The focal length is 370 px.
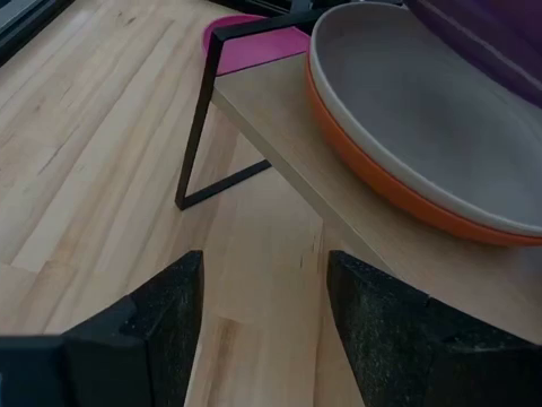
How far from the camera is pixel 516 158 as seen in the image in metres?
0.246

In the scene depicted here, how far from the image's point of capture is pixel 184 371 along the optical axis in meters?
0.081

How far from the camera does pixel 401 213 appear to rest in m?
0.213

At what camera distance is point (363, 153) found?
0.615 feet

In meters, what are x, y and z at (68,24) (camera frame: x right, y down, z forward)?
(-0.271, -0.240, 0.465)

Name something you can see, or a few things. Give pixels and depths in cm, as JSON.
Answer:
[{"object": "orange plate", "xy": [402, 189], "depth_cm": 18.3}]

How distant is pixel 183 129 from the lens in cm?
41.2

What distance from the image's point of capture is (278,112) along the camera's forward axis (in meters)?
0.237

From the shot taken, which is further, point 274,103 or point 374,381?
point 274,103

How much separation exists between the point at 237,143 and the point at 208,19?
27.8 centimetres

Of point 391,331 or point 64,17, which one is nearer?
point 391,331

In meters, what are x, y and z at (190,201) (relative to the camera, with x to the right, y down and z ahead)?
(-0.079, -0.002, 0.351)

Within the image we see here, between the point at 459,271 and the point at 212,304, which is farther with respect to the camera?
the point at 212,304

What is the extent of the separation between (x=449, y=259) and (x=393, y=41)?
0.527ft

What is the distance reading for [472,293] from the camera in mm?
196

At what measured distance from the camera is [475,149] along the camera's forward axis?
246 millimetres

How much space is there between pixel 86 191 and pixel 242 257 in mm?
156

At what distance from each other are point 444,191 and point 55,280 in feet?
0.891
